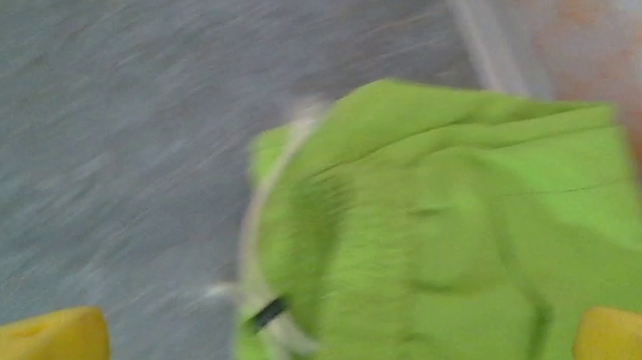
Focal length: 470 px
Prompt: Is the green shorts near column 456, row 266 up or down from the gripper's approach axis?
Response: down

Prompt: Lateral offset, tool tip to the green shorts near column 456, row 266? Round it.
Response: 7 cm right

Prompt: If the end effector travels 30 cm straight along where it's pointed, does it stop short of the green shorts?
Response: no

